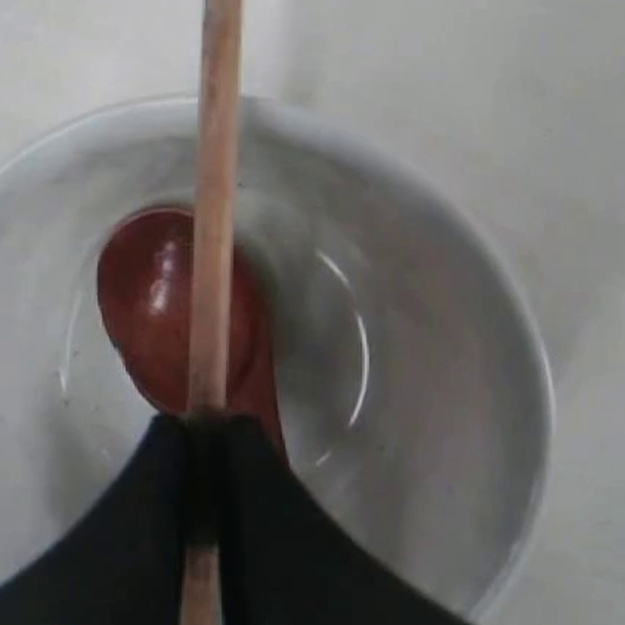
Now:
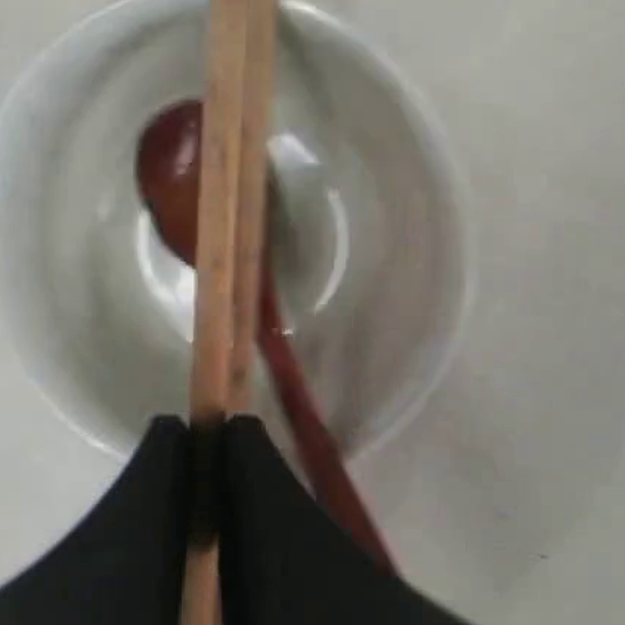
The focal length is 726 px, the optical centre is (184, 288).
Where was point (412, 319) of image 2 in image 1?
[473, 493]
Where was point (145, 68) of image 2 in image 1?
[98, 188]
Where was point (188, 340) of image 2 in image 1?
hidden
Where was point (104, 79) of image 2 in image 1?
[46, 210]
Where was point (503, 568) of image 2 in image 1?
out of view
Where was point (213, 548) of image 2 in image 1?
on the gripper
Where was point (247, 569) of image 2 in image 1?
on the gripper
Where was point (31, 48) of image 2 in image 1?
out of view
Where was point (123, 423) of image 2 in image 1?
out of view
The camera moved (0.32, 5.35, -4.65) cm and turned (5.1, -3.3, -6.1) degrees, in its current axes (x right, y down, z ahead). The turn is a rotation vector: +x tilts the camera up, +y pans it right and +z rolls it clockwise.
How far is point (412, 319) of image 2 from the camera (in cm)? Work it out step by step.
Match in image 1: (473, 493)
Lens distortion: small
Corrected for the turn = (473, 493) rotated by (-5.1, 3.3, 6.1) degrees = (504, 605)
Parallax in y = 605 - 319 = 286 px
Pixels from centre = 605 - 288 = 317 px
Depth = (focal length * move down - pixels from centre * move ahead) / parallax = (726 * 5.35 - 317 * (-4.65)) / 286 = (3884.1 - (-1474.05)) / 286 = 5358.15 / 286 = 18.7 cm
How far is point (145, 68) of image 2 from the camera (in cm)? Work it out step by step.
Match in image 1: (98, 188)
Lens distortion: small
Corrected for the turn = (98, 188) rotated by (-5.1, 3.3, 6.1) degrees = (148, 247)
Parallax in y = 247 - 68 = 179 px
Pixels from centre = 247 - 288 = -41 px
Depth = (focal length * move down - pixels from centre * move ahead) / parallax = (726 * 5.35 - (-41) * (-4.65)) / 179 = (3884.1 - 190.65) / 179 = 3693.45 / 179 = 20.6 cm
